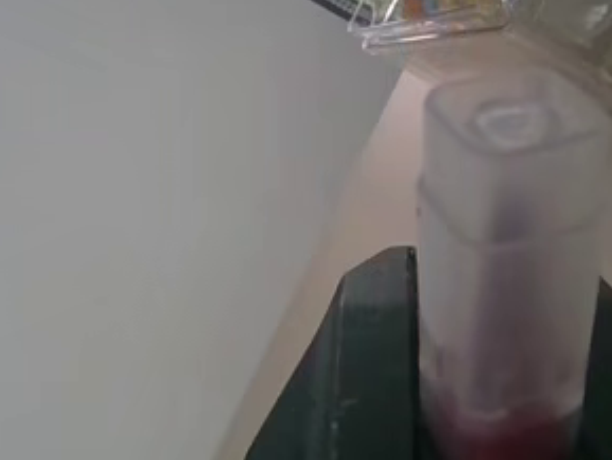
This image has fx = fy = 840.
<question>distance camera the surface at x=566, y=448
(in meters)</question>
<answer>Looks like 0.063 meters.</answer>
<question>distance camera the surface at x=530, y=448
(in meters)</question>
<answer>Looks like 0.062 meters.</answer>
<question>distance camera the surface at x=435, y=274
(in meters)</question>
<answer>Looks like 0.063 meters.</answer>
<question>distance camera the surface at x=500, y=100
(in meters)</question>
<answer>Looks like 0.062 meters.</answer>
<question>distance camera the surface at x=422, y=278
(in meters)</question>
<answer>Looks like 0.065 meters.</answer>
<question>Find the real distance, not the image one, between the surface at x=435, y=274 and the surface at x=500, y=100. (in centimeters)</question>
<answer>That's roughly 1.4 centimeters.</answer>
